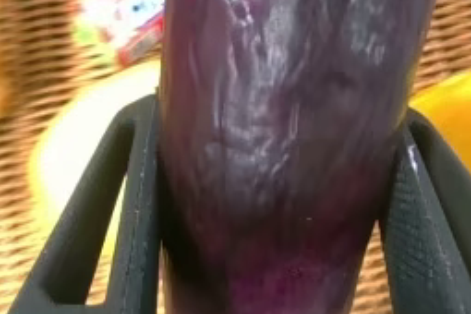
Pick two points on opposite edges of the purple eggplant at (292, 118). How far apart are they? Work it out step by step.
Physical size ~ 3.9 cm
Opposite edges: (161, 84), (396, 145)
Size in the image = sqrt((396 - 161)**2 + (145 - 84)**2) = 243 px
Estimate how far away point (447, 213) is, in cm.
9.4
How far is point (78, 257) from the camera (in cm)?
8.7
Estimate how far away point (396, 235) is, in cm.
10.5
